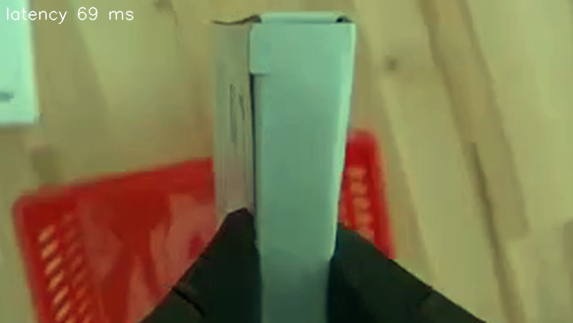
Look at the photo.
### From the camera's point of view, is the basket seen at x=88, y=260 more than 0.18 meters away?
Yes

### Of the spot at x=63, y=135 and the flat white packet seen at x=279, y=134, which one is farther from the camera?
It would be the spot at x=63, y=135.

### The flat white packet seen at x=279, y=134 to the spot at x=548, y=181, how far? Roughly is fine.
Looks like 0.28 meters.

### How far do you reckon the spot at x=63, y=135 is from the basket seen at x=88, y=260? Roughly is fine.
Best guess: 0.06 meters.

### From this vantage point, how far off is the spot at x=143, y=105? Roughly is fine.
It's 0.27 meters away.

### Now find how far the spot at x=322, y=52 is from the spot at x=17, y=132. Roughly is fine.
It's about 0.23 meters.

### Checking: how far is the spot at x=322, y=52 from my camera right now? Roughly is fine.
0.07 meters or so.

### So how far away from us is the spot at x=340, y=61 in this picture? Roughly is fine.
Roughly 0.07 meters from the viewpoint.

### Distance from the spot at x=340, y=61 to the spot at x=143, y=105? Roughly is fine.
roughly 0.21 meters

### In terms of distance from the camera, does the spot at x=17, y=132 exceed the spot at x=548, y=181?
No

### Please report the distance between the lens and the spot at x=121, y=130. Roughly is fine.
0.27 meters, roughly.

